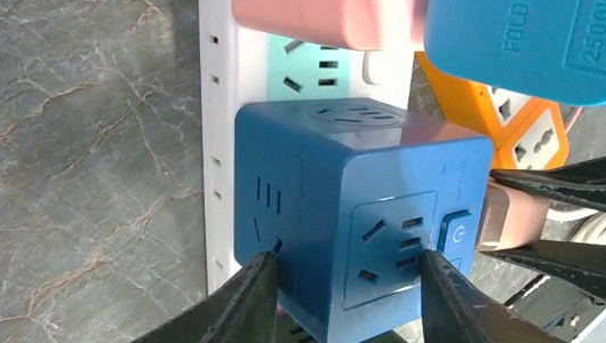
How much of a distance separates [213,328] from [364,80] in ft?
0.402

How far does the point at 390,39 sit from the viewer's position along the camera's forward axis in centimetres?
11.2

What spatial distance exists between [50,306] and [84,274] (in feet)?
0.051

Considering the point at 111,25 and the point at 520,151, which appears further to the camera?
the point at 520,151

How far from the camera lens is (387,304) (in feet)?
0.457

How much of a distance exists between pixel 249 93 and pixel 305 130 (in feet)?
0.127

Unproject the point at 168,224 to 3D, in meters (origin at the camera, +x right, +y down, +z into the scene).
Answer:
(-0.052, 0.021, 0.198)

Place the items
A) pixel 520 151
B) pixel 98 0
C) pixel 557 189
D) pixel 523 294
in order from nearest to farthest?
1. pixel 98 0
2. pixel 557 189
3. pixel 520 151
4. pixel 523 294

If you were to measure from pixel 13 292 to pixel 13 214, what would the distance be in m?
0.029

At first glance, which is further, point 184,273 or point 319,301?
point 184,273

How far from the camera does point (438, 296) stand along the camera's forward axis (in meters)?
0.104

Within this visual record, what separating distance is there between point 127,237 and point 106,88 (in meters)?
0.055

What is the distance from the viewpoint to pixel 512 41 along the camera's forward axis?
0.090m

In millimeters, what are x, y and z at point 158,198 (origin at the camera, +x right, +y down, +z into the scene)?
(-54, 10, 192)

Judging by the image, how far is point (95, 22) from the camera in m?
0.163

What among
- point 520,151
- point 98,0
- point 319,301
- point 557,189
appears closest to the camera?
point 319,301

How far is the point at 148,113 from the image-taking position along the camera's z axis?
0.593 feet

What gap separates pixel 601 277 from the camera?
0.617 feet

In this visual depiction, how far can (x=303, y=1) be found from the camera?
0.386 ft

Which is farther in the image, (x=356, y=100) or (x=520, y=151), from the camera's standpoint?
(x=520, y=151)

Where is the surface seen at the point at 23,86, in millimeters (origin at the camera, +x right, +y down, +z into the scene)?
(-84, -25, 159)

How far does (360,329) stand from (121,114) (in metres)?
0.108

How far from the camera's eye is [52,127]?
0.167 metres
